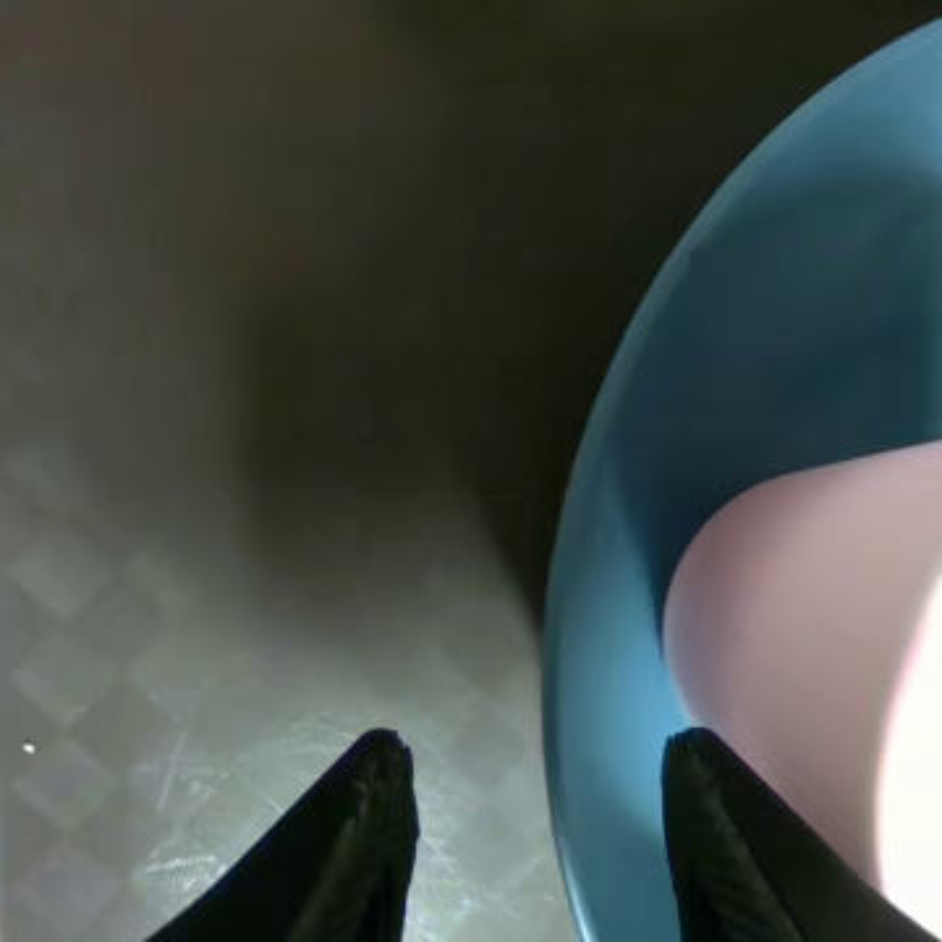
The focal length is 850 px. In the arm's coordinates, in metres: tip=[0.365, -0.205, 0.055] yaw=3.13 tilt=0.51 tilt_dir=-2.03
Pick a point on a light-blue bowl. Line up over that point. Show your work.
Light-blue bowl: pixel (817, 351)
Spot straight below the gripper: (446, 661)
Error right in the picture ≈ 0.063 m
Error up in the picture ≈ 0.056 m
Picture right, in the arm's axes = (cos(yaw), sin(yaw)) = (cos(3.13), sin(3.13)) = (-1.000, 0.012)
Picture up, in the arm's axes = (-sin(yaw), cos(yaw)) = (-0.012, -1.000)
Move = error right × picture right + error up × picture up = 0.063 × (-1.000, 0.012) + 0.056 × (-0.012, -1.000) = (-0.064, -0.055) m
Target = tip + move = (0.365, -0.205) + (-0.064, -0.055) = (0.301, -0.260) m
Distance to move = √((-0.064)² + (-0.055)²) = 0.084 m
Lined up to begin with (within 0.02 m)? 0.084 ≥ 0.02, so no
